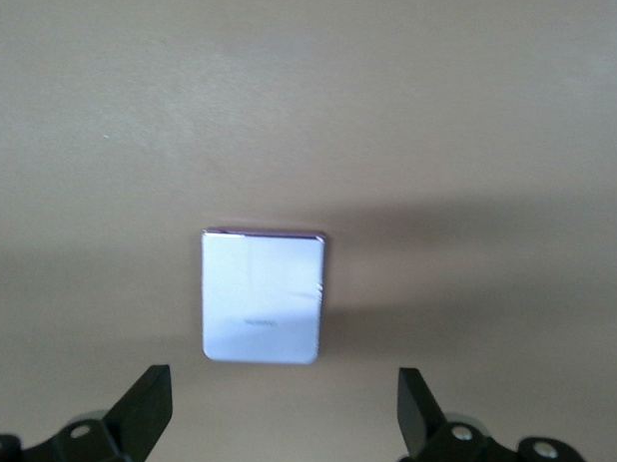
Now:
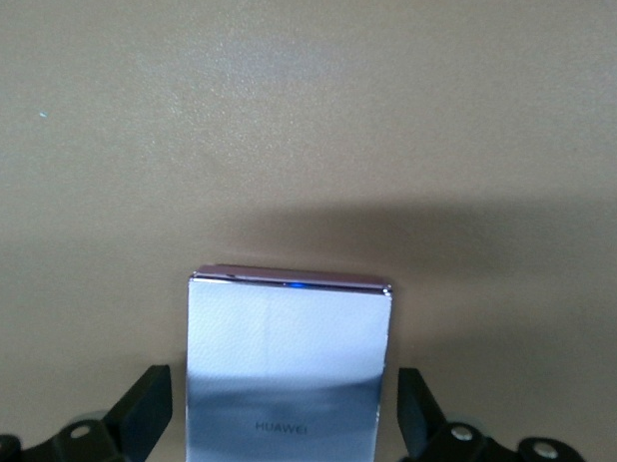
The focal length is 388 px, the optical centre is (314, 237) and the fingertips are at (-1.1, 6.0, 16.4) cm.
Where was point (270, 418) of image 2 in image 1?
[254, 318]
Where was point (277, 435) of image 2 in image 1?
[259, 330]
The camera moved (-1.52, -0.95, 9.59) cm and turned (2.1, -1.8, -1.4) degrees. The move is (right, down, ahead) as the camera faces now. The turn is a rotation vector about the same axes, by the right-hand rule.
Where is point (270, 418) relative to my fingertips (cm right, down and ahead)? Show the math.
In image 1: (254, 318)
Lens distortion: small
With the camera's turn undone = (254, 318) rotated by (-2.1, 1.8, 1.4) degrees = (264, 331)
Shift in y = 331 - 418 = -87 px
Pixels from centre = 331 - 237 = 94 px
Depth = (focal length * move down - pixels from centre * move ahead) / shift = (388 * (-0.95) - 94 * 9.59) / (-87) = (-368.6 - 901.46) / (-87) = -1270.06 / (-87) = 14.6 cm
Right of the camera = (x - centre x) * depth / focal length = (270 - 314) * 14.6 / 388 = -1.7 cm
Down from the camera = (y - centre y) * depth / focal length = (418 - 237) * 14.6 / 388 = 6.8 cm
Offset = (right, down, depth) - fingertips = (-1.7, 6.8, 14.6) - (-1.1, 6.0, 16.4) = (-0.6, 0.8, -1.8) cm
Between the fingers? yes
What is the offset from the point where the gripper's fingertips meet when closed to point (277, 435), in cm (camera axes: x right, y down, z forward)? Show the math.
In image 1: (259, 330)
Lens distortion: small
With the camera's turn undone = (259, 330) rotated by (-2.1, 1.8, 1.4) degrees = (268, 344)
Shift in y = 344 - 435 = -91 px
Pixels from centre = 344 - 237 = 107 px
Depth = (focal length * move down - pixels from centre * move ahead) / shift = (388 * (-0.95) - 107 * 9.59) / (-91) = (-368.6 - 1026.13) / (-91) = -1394.73 / (-91) = 15.3 cm
Right of the camera = (x - centre x) * depth / focal length = (277 - 314) * 15.3 / 388 = -1.5 cm
Down from the camera = (y - centre y) * depth / focal length = (435 - 237) * 15.3 / 388 = 7.8 cm
Offset = (right, down, depth) - fingertips = (-1.5, 7.8, 15.3) - (-1.1, 6.0, 16.4) = (-0.4, 1.8, -1.1) cm
Between the fingers? no
